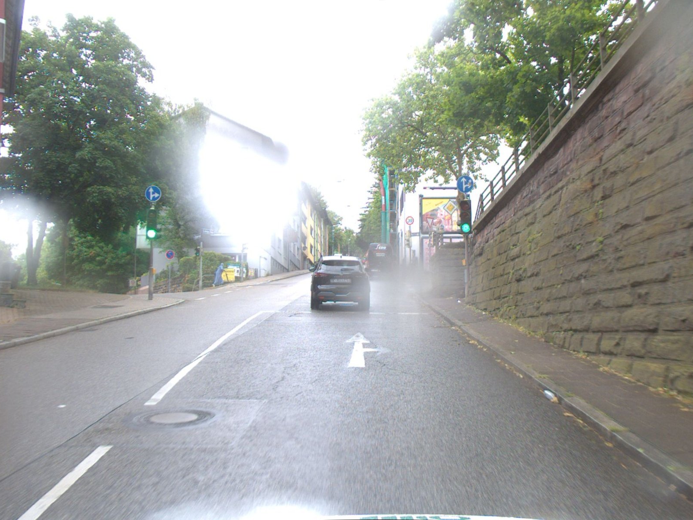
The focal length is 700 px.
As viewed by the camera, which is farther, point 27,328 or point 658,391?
point 27,328

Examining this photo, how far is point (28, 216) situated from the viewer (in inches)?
1372

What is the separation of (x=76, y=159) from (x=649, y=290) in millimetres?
30100

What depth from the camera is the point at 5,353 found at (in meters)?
12.6

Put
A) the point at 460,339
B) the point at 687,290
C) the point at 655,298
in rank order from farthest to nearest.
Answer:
the point at 460,339 → the point at 655,298 → the point at 687,290

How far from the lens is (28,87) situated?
29418 mm

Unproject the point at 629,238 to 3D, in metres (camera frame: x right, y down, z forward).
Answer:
(3.92, -0.28, 9.51)

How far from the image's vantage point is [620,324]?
9.23 metres

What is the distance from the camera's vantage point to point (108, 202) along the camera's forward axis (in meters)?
35.9

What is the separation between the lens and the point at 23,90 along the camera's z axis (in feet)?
102

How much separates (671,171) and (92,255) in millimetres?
73839

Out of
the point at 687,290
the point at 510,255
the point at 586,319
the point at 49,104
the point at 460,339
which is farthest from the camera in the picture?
the point at 49,104

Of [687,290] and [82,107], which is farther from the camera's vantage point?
[82,107]

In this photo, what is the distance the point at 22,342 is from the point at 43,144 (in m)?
18.6

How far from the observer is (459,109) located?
19.9 metres

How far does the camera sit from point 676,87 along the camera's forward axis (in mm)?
8530

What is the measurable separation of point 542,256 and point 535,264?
20.1 inches

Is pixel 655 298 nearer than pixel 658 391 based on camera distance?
No

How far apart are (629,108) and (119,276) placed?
74.1 meters

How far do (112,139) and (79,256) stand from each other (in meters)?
48.7

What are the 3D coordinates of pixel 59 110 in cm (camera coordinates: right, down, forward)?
(-1202, -599, 2995)

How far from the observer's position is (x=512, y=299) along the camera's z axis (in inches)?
636

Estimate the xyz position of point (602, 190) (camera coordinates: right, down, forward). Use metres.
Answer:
(4.09, -1.05, 10.99)
